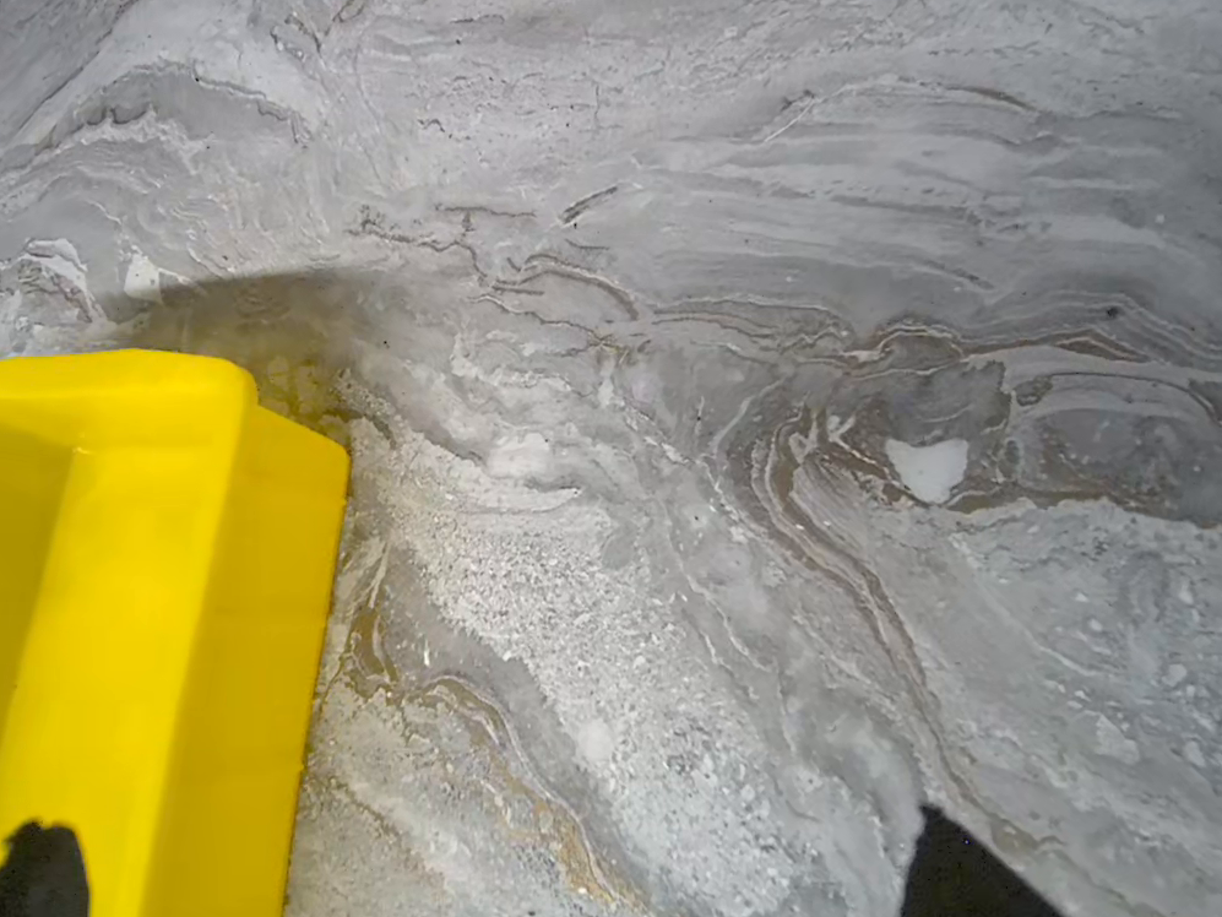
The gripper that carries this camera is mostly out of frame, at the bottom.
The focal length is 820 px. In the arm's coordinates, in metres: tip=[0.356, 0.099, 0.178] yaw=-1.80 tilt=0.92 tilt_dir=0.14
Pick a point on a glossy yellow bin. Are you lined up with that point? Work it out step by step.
Glossy yellow bin: pixel (79, 660)
Spot straight below the gripper: (746, 789)
Gap right in the picture ≈ -0.278 m
Gap up in the picture ≈ 0.044 m
Picture right, in the arm's axes = (cos(yaw), sin(yaw)) = (cos(-1.80), sin(-1.80)) = (-0.227, -0.974)
Picture up, in the arm's axes = (-sin(yaw), cos(yaw)) = (0.974, -0.227)
Move = gap right · picture right + gap up · picture up = -0.278 · (-0.227, -0.974) + 0.044 · (0.974, -0.227) = (0.106, 0.261) m
New position = tip + move = (0.356, 0.099) + (0.106, 0.261) = (0.462, 0.360) m
Distance to move = √(0.106² + 0.261²) = 0.282 m
Lined up (within 0.02 m)? 0.282 ≥ 0.02, so no
